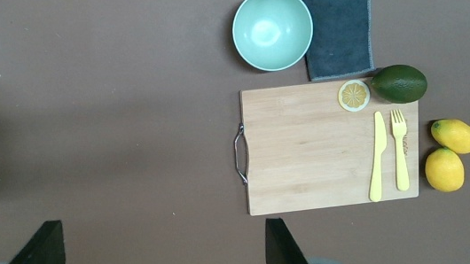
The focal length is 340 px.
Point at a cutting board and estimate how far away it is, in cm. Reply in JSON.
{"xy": [309, 146], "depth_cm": 62.8}
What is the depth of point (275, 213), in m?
0.646
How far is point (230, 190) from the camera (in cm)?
64.1
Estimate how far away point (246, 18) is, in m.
0.586
